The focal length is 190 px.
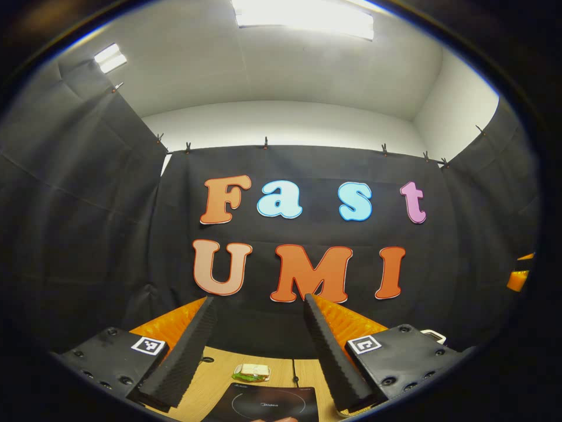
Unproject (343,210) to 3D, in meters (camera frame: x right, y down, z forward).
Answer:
(0.299, -0.002, 0.844)

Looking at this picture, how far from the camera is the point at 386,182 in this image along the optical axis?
0.889 metres

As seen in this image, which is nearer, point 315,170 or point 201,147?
point 315,170

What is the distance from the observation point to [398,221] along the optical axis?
796mm

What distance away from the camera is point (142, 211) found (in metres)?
0.799

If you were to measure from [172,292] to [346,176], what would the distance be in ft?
3.789

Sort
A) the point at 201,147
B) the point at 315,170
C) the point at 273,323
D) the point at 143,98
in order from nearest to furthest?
the point at 273,323 < the point at 315,170 < the point at 201,147 < the point at 143,98

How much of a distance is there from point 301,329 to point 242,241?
555 millimetres

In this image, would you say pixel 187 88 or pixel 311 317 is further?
pixel 187 88

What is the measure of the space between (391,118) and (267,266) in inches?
106.52

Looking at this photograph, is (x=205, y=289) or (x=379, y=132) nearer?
(x=205, y=289)

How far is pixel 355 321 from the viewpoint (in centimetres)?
9.3

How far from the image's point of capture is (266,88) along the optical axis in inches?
73.06

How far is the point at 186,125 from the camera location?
194.3 centimetres

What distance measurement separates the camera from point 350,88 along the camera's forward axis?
1729mm

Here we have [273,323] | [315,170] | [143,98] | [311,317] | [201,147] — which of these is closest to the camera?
[311,317]

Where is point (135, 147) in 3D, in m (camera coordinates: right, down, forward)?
(-0.830, -0.433, 0.773)

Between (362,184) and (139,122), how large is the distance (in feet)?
4.599

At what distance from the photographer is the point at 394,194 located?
0.856m

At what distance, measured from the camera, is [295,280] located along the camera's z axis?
2.453 feet

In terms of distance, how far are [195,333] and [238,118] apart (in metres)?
2.305

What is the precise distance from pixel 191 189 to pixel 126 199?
0.391 metres

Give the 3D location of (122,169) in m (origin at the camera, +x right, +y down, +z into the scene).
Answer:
(-0.798, -0.252, 0.668)
